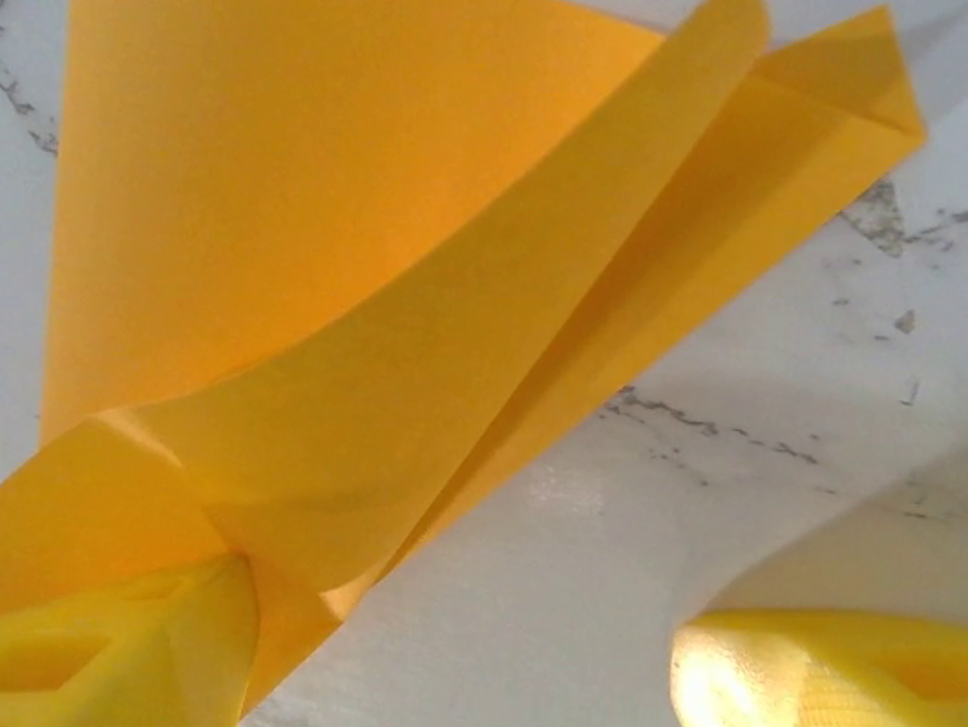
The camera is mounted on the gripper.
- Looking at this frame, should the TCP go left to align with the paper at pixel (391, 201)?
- Yes
